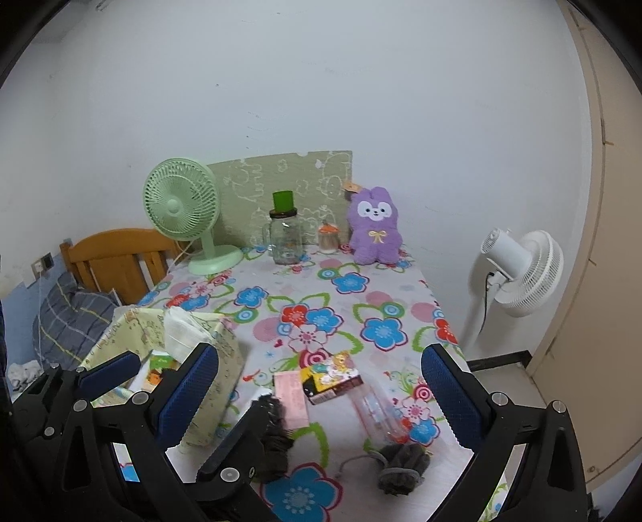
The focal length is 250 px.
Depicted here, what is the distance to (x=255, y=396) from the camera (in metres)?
0.289

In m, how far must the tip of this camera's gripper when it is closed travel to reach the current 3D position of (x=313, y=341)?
0.276

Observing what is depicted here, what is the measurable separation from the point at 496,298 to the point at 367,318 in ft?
1.671

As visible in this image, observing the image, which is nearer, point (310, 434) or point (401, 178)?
point (310, 434)

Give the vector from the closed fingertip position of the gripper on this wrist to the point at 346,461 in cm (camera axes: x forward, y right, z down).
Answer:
(8.7, 3.0, 17.0)

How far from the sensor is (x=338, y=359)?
307 millimetres

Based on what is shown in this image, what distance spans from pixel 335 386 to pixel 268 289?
1.029ft

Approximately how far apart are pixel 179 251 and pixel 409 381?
0.803 m

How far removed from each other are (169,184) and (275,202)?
0.883 feet

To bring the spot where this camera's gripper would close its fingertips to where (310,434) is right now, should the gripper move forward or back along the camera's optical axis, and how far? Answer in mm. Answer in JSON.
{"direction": "forward", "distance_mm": 122}

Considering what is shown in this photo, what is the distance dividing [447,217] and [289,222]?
49.4cm

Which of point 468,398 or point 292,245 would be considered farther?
point 292,245

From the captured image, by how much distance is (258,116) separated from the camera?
59.1 centimetres

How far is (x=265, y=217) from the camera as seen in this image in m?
0.743

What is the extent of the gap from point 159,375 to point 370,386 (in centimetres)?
30.2

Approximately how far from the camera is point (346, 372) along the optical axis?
290 millimetres

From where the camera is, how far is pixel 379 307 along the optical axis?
0.465 meters

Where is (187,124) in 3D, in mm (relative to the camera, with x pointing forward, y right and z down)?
(594, -417, -477)

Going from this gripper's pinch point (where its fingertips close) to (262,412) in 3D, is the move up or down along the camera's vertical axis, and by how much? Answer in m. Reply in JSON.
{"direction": "down", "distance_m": 0.030}

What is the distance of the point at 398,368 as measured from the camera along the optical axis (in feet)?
1.084

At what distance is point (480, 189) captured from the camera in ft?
2.097

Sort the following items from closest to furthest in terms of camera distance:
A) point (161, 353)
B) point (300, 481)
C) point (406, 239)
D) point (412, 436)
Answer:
point (300, 481), point (412, 436), point (161, 353), point (406, 239)

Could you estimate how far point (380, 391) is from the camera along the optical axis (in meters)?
0.299

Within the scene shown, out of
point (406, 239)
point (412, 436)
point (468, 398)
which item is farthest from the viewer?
point (406, 239)

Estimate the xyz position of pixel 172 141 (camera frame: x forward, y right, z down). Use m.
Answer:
(0.620, -0.482, -0.437)

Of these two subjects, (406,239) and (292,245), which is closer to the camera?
(292,245)

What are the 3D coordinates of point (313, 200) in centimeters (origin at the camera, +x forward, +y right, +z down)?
(70.9, -1.5, -22.2)
